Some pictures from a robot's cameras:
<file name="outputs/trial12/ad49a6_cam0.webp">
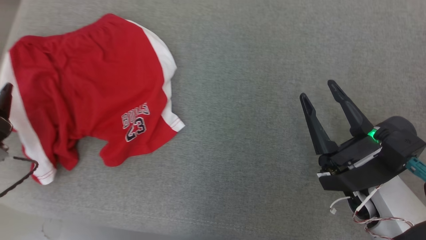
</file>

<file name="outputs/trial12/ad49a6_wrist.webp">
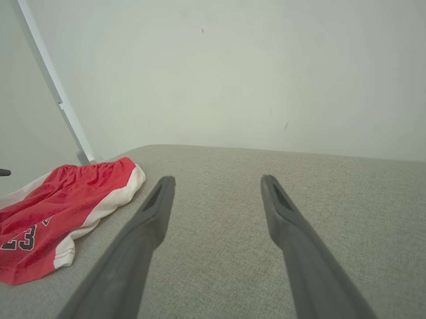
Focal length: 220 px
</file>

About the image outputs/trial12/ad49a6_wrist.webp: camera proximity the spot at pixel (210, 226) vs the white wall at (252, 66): The spot at pixel (210, 226).
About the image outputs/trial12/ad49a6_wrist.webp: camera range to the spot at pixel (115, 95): 81.1 cm.
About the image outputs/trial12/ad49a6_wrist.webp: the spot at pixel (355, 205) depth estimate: 19.6 cm.
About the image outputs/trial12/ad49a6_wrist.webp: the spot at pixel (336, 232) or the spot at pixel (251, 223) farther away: The spot at pixel (251, 223).
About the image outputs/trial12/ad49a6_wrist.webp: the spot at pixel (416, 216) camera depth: 16.8 cm.
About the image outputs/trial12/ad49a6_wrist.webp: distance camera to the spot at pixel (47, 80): 97.7 cm.
